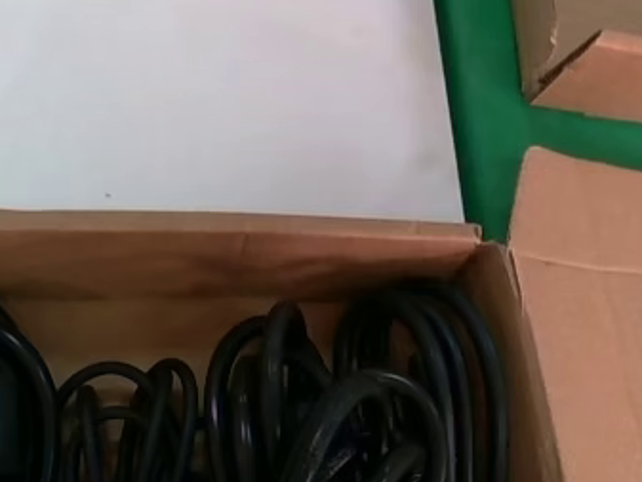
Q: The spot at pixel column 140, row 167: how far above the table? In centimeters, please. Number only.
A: 0.0
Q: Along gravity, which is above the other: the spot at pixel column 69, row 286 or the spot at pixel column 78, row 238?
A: spot at pixel column 78, row 238
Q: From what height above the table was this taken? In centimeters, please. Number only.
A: 24.8
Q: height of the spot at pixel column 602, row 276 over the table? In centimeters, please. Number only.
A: 3.1
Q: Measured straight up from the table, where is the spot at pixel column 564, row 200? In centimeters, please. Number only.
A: 3.7
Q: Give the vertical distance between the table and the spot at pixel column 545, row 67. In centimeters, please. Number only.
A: 3.4
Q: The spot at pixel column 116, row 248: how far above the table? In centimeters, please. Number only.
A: 4.2
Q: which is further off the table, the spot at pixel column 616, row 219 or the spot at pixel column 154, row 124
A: spot at pixel column 616, row 219
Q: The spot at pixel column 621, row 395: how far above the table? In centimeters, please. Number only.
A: 2.8
